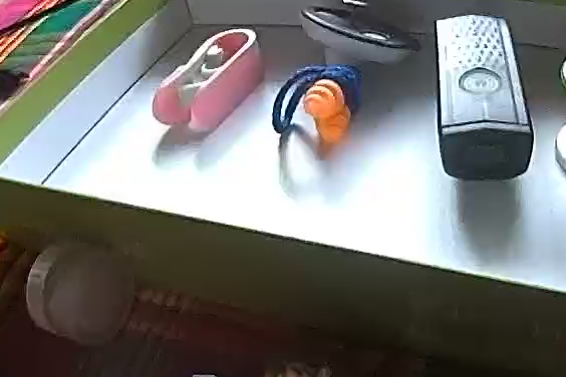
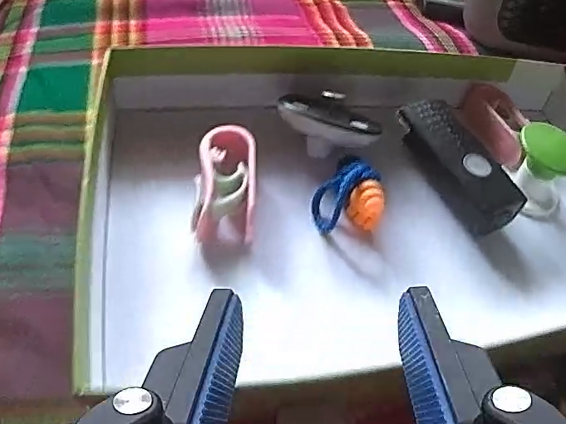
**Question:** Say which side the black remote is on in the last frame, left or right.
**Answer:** Right

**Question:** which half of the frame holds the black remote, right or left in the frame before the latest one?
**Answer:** Right

